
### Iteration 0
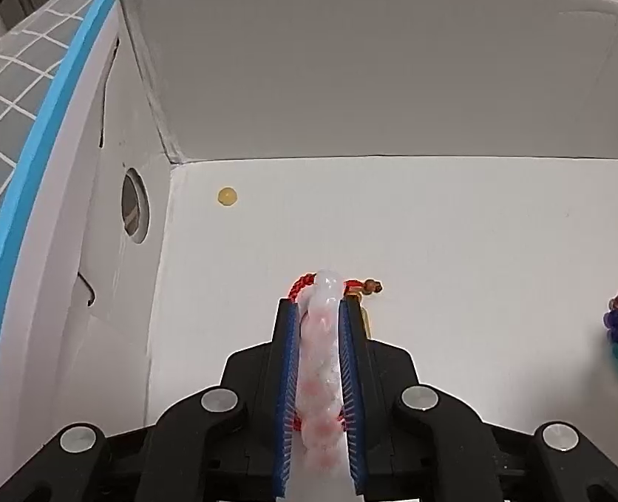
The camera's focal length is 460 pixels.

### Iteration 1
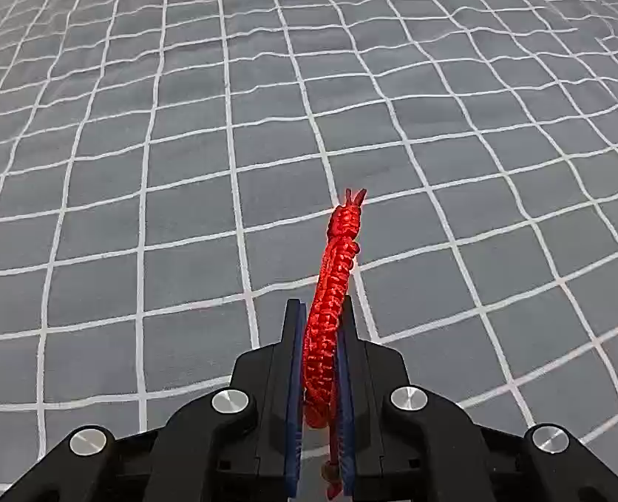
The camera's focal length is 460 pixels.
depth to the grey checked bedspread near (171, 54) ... 30.7 cm
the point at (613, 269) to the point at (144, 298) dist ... 23.3 cm
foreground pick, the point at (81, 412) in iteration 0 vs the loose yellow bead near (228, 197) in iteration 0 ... The point at (81, 412) in iteration 0
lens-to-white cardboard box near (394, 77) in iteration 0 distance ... 20.5 cm
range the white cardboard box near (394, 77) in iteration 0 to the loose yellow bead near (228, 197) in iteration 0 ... 10.6 cm
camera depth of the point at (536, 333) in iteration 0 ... 20.4 cm
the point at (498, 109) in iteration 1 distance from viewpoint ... 27.2 cm
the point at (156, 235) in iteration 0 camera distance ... 21.6 cm
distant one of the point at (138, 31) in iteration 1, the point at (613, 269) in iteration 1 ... The point at (138, 31) in iteration 1
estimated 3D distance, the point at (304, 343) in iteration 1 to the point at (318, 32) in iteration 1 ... 29.3 cm
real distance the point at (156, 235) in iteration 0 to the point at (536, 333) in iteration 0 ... 19.5 cm
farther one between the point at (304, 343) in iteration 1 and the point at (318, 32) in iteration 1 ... The point at (318, 32) in iteration 1
